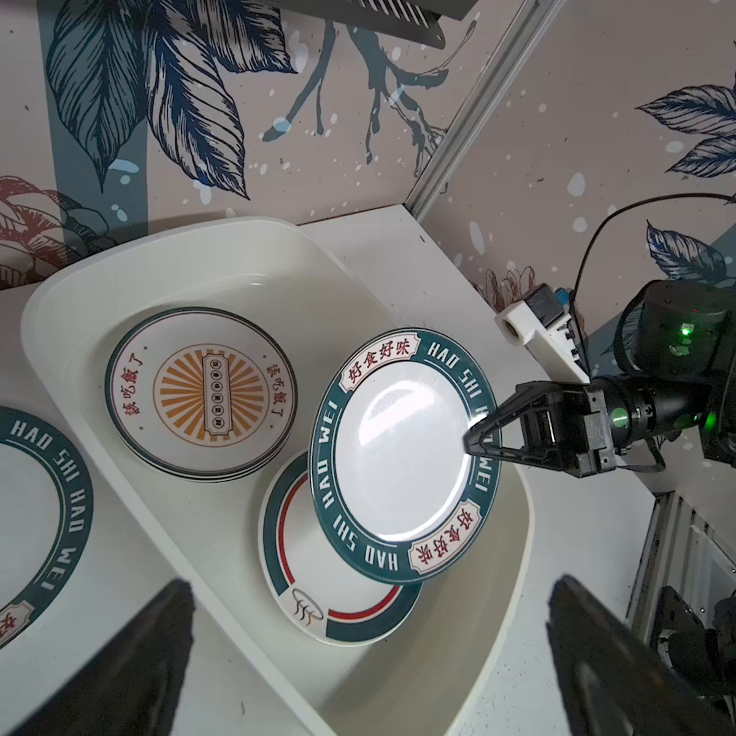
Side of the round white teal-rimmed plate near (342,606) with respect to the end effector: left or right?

Left.

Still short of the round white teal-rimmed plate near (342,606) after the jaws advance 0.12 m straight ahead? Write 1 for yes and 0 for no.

1

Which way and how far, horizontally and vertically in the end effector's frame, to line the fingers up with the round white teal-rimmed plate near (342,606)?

0.023 m to the left, 0.282 m down.

